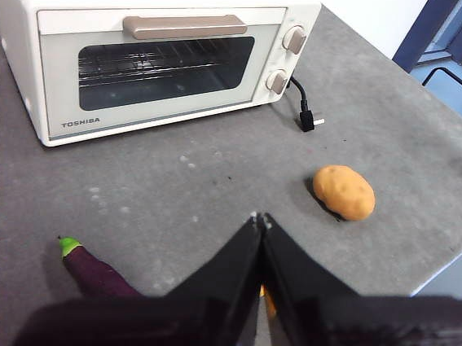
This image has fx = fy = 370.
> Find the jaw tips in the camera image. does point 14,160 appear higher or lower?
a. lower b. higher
b. higher
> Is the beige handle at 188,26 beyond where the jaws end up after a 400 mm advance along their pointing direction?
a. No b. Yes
a. No
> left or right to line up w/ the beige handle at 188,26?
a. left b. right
a. left
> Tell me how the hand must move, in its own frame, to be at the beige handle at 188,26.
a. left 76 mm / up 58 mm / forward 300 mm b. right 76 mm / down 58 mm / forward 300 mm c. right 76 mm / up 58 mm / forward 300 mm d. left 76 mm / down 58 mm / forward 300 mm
a. left 76 mm / up 58 mm / forward 300 mm
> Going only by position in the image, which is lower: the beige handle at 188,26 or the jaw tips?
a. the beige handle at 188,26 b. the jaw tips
b. the jaw tips
